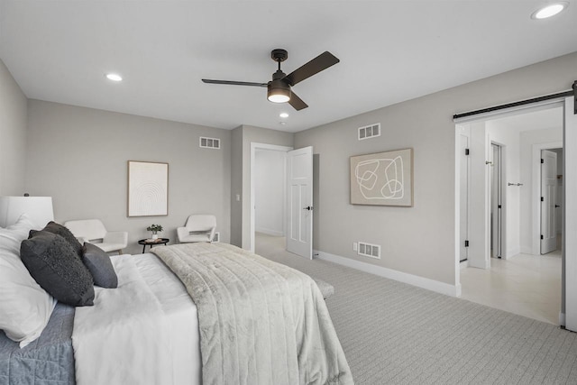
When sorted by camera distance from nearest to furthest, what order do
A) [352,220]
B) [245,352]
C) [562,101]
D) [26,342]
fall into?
1. [26,342]
2. [245,352]
3. [562,101]
4. [352,220]

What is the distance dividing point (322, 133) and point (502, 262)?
12.9ft

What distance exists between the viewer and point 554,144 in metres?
5.08

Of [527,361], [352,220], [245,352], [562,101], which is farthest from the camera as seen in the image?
[352,220]

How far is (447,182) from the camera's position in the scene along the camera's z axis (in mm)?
3439

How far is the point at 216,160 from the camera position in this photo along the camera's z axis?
5.44 metres

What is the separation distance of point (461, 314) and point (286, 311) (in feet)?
7.27

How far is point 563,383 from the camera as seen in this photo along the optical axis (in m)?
1.83

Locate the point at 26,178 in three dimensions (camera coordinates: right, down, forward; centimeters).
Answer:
(-362, -19, 379)

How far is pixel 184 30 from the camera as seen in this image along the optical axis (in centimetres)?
222

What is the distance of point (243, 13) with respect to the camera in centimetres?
202

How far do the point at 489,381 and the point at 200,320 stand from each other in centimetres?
194

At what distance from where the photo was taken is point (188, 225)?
5.00 metres

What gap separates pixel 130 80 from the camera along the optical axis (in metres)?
3.19

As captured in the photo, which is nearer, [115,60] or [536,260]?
[115,60]

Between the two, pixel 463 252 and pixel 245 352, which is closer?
pixel 245 352

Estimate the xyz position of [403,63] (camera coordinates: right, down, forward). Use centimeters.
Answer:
(117, -131, 278)

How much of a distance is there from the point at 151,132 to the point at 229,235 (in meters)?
2.36

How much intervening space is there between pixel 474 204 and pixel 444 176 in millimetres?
1707

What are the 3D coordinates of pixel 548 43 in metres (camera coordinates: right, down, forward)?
(2.29, -1.31, 2.41)

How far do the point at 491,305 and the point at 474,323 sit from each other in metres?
0.65

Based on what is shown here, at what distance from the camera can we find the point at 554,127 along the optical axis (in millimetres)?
5113

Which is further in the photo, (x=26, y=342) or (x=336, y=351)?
(x=336, y=351)
